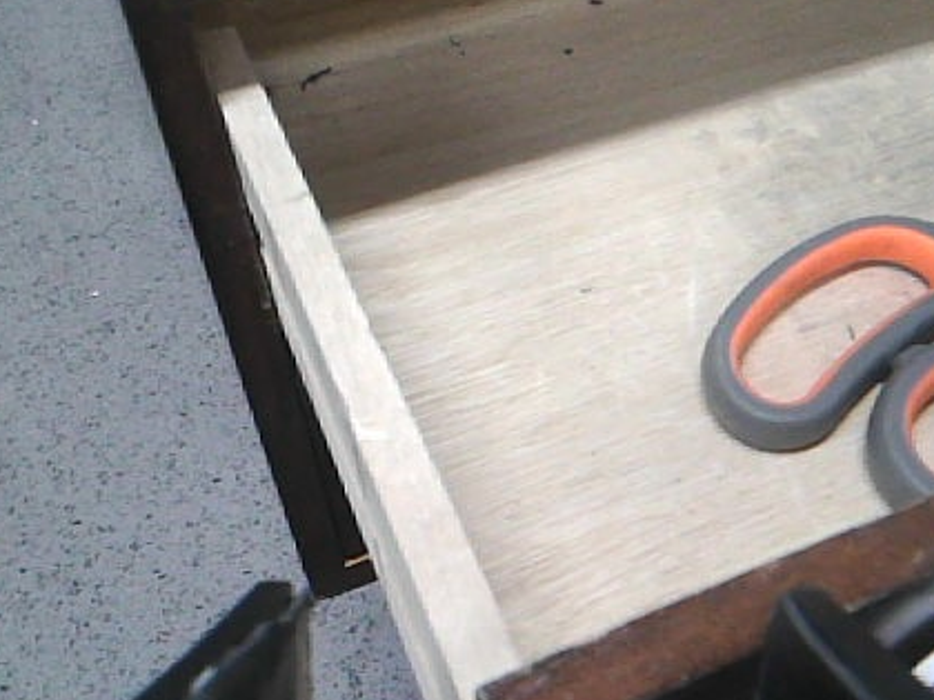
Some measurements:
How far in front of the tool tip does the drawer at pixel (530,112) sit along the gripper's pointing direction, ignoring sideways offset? 212 mm.
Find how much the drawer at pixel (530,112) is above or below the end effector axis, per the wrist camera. 27 mm up.
